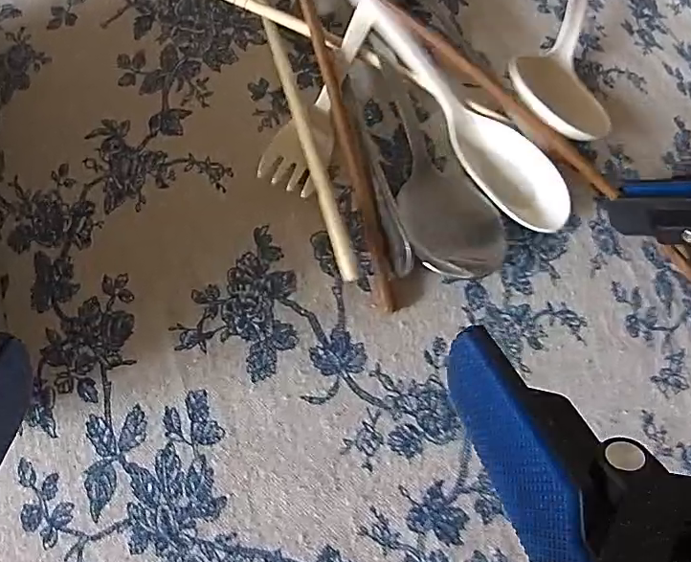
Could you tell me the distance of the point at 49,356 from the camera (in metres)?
0.184

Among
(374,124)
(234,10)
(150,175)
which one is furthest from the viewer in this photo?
(234,10)

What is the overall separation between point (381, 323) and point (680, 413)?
0.431 ft

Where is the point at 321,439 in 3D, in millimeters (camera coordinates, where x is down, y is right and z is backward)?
(52, -7, -188)

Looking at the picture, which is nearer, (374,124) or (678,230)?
(678,230)

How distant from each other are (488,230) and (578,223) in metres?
0.048

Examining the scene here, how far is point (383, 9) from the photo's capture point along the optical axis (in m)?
0.234

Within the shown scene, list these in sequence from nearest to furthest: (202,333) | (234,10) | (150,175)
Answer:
(202,333) < (150,175) < (234,10)

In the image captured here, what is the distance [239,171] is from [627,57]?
22.8 cm

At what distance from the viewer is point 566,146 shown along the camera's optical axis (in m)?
0.234

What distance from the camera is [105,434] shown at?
17.7cm

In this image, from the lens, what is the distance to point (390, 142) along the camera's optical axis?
24.2 centimetres

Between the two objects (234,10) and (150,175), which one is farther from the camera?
(234,10)

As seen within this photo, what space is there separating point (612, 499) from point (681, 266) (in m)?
0.198

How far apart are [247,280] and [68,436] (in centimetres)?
8.3

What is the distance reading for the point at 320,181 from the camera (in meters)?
0.220

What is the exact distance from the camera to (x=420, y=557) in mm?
176

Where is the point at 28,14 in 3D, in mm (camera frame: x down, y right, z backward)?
(-134, -161, -248)

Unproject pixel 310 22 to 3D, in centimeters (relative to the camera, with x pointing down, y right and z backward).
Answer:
(-10.9, -1.3, -23.3)

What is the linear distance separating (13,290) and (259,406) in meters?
0.099

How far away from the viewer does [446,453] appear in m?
0.192

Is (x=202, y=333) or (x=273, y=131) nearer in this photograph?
(x=202, y=333)

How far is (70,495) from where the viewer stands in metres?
0.167
